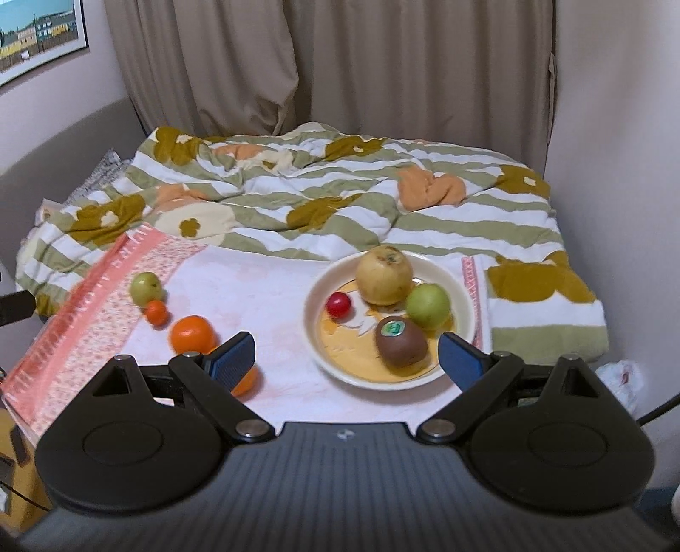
Calculate the distance from the spot at pixel 483,122 to the spot at pixel 321,319. Give it in meters. Answer: 1.297
Taking 0.1 m as the threshold, is the spot at pixel 320,357 beyond it from the camera? Reply YES or NO. Answer: YES.
What depth does the camera see the spot at pixel 321,319 at? Give it in meters. Answer: 0.378
Compare the spot at pixel 220,141 with the spot at pixel 431,12: which one is closer to the camera? Answer: spot at pixel 431,12
